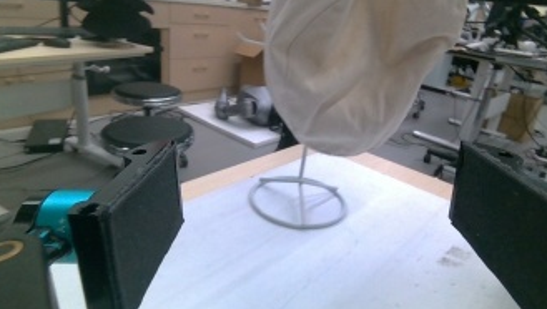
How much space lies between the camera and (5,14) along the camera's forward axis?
2029mm

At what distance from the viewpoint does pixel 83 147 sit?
1.968 m

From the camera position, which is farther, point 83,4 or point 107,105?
point 107,105

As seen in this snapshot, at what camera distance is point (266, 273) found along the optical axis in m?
0.375

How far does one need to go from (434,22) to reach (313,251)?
268 millimetres

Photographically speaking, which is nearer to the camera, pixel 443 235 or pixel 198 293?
pixel 198 293

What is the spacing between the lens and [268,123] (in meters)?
2.623

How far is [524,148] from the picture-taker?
2763 mm

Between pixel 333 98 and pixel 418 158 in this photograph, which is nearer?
pixel 333 98

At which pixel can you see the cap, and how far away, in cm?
[361,35], 33.5 cm

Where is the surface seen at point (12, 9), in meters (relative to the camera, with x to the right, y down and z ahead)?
(-1.484, -0.828, 2.042)

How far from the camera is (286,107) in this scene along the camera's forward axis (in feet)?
1.184

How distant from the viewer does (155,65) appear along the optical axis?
2914 mm

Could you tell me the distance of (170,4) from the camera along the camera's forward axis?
108.58 inches

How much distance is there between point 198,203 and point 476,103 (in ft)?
8.435

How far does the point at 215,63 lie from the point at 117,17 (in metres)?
1.715

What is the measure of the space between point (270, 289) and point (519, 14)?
6.231 feet

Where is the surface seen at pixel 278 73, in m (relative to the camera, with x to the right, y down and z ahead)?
(0.005, -0.078, 0.349)
